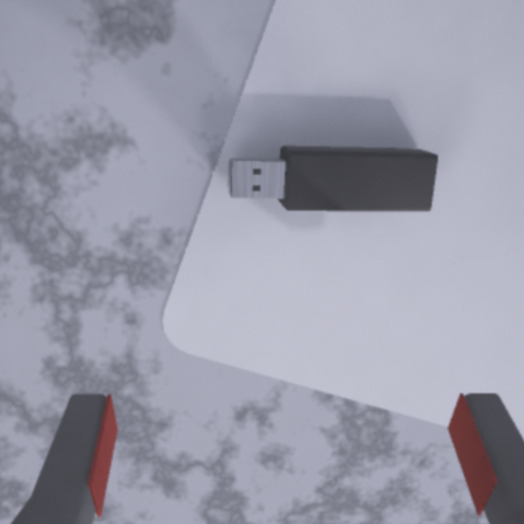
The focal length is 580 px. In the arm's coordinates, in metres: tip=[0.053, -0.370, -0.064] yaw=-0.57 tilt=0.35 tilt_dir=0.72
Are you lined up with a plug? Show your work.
Plug: at (339, 178)
Going straight down, the gripper lands at: (262, 342)
Error right in the picture ≈ 0.015 m
Error up in the picture ≈ 0.044 m
Picture right, in the arm's axes = (cos(yaw), sin(yaw)) = (cos(-0.57), sin(-0.57)) = (0.842, -0.540)
Picture up, in the arm's axes = (-sin(yaw), cos(yaw)) = (0.540, 0.842)
Move = error right × picture right + error up × picture up = 0.015 × (0.842, -0.540) + 0.044 × (0.540, 0.842) = (0.036, 0.029) m
Goal = tip + move = (0.053, -0.370) + (0.036, 0.029) = (0.089, -0.341) m
Length of the move = √(0.036² + 0.029²) = 0.046 m
Lined up (within 0.02 m)? 0.046 ≥ 0.02, so no
